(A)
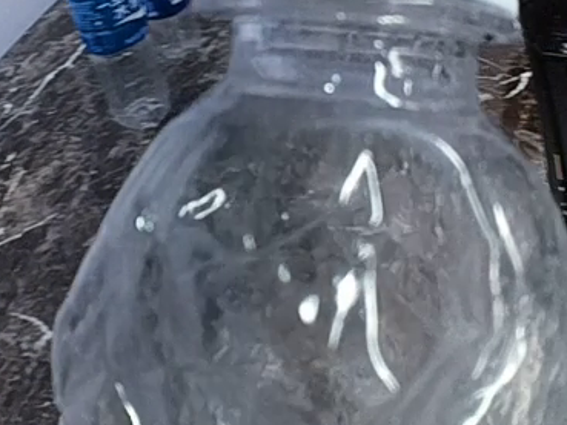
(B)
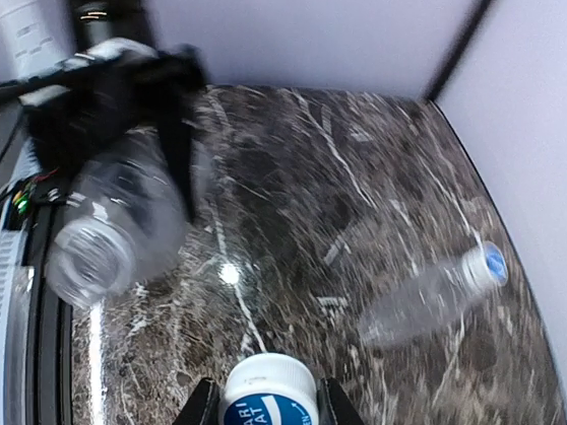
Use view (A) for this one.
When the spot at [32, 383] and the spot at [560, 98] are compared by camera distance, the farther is the spot at [560, 98].
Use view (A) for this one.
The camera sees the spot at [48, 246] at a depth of 43.0cm.
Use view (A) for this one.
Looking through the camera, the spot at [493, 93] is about 48.3cm away.
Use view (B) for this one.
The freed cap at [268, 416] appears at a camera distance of 8.6cm.
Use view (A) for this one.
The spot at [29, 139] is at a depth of 53.4cm.
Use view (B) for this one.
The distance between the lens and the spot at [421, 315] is 29.3cm.
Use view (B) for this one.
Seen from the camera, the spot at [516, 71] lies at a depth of 53.4cm.
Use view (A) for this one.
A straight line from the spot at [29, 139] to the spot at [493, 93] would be 49.3cm long.
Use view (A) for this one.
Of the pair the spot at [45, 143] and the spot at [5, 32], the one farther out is the spot at [5, 32].
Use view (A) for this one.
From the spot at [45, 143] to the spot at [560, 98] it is 53.5cm.
